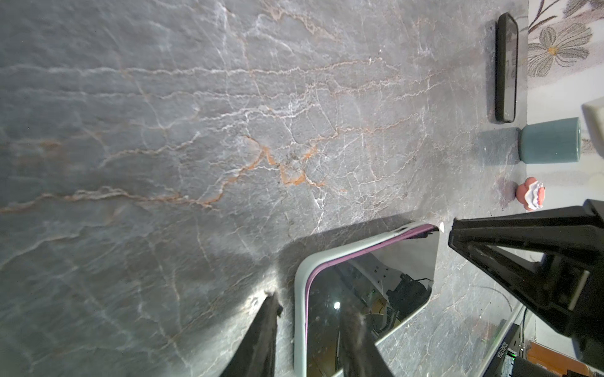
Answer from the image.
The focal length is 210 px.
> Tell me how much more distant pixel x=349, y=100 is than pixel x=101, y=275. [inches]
2.7 inches.
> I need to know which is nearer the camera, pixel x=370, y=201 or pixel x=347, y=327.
Pixel x=347, y=327 is closer to the camera.
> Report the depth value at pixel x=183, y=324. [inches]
About 3.6 inches from the camera.
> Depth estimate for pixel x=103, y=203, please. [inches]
Maybe 3.0 inches.
